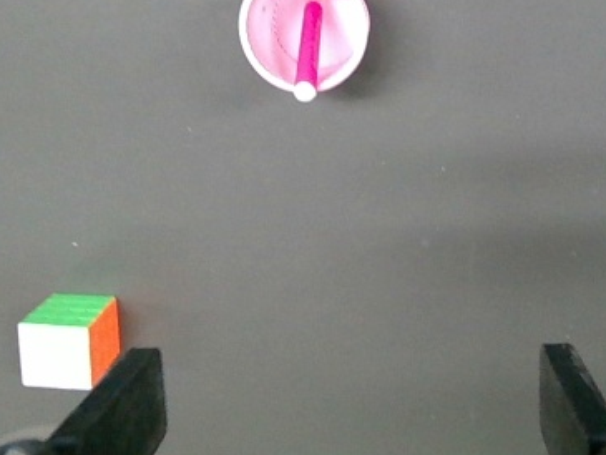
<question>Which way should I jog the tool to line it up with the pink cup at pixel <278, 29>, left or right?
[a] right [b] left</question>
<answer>[b] left</answer>
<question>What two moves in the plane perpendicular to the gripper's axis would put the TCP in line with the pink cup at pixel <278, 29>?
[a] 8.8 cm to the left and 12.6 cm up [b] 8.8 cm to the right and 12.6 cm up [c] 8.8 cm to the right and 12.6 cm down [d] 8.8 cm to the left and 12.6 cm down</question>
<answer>[a] 8.8 cm to the left and 12.6 cm up</answer>
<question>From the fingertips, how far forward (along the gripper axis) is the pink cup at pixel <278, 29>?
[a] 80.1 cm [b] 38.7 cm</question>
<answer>[b] 38.7 cm</answer>
